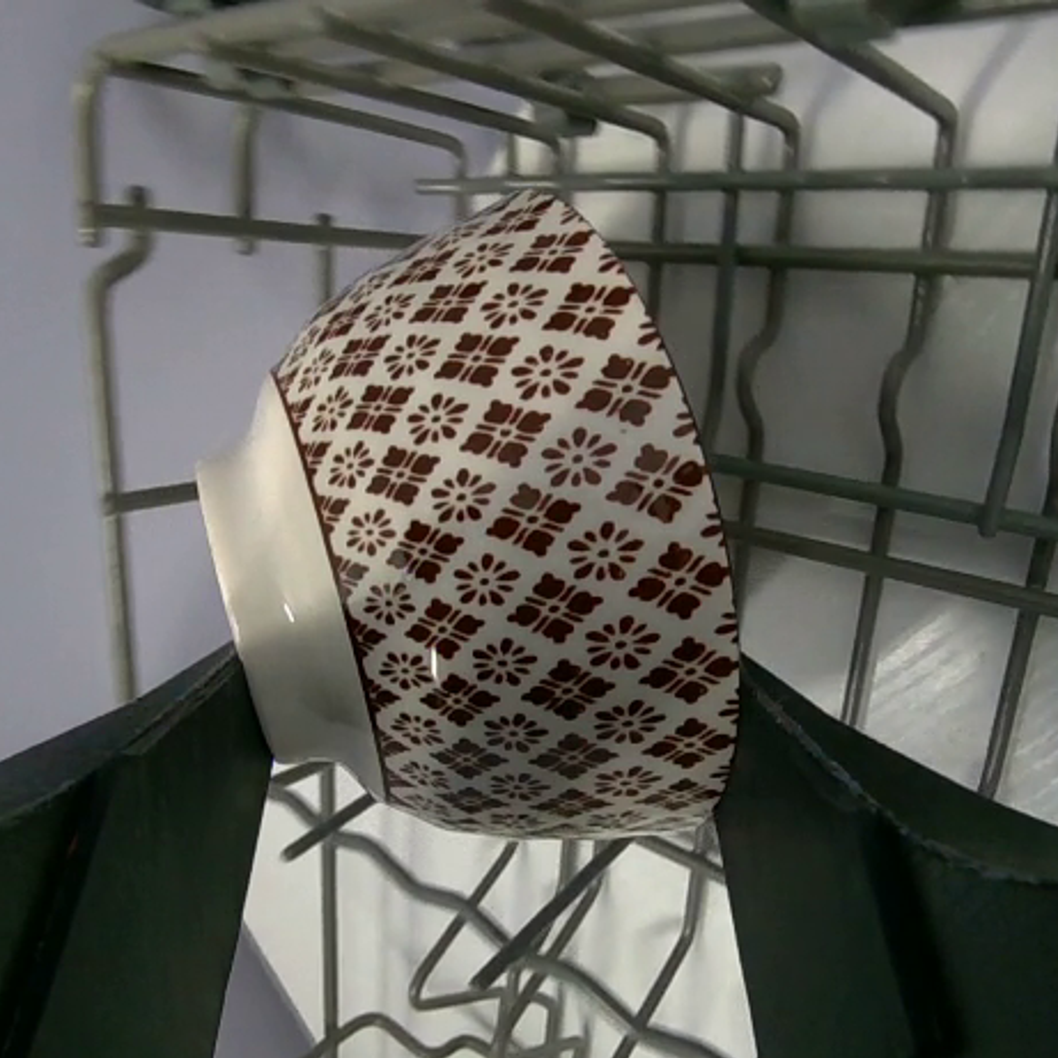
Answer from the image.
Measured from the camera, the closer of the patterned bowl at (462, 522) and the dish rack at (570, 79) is the patterned bowl.
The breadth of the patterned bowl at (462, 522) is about 7 centimetres.
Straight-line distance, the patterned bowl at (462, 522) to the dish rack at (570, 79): 10 centimetres.
